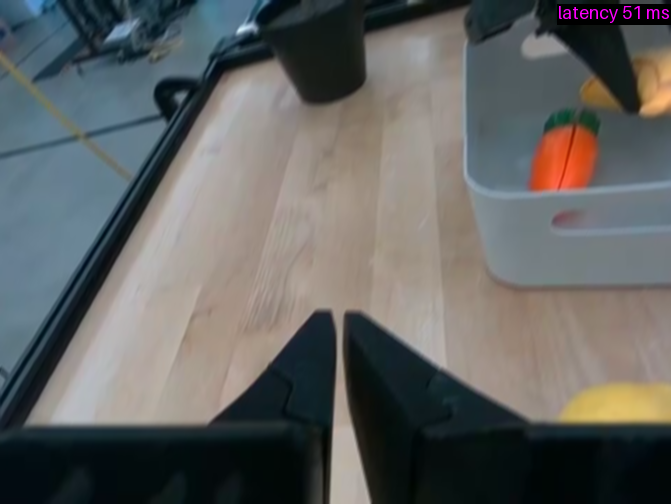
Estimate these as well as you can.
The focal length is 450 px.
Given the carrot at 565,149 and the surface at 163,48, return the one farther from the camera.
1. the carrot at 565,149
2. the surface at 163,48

2

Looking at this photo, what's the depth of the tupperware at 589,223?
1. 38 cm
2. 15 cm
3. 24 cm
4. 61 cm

3

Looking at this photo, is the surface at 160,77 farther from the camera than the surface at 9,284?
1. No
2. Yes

2

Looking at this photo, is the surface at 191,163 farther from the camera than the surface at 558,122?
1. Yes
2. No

1

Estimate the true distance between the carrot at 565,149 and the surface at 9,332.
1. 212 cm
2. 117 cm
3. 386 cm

1

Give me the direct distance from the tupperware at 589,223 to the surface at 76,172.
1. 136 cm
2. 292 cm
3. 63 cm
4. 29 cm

2

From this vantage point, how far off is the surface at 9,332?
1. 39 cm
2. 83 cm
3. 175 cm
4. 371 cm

3

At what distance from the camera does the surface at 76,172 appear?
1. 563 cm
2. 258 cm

2

